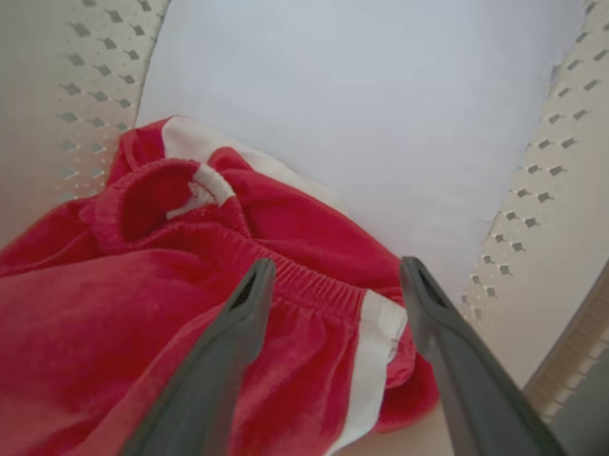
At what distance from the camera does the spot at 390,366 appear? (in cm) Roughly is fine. 13
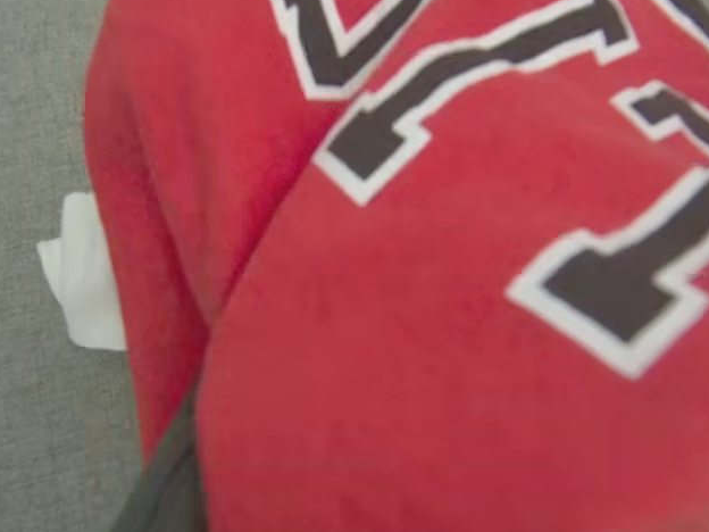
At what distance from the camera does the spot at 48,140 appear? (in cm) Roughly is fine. 16
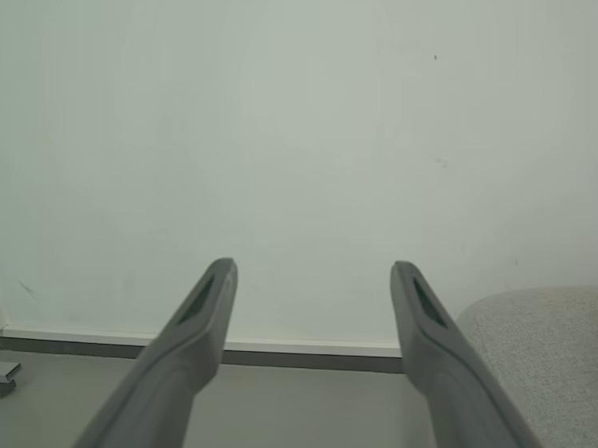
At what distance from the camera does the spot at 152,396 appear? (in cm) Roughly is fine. 7
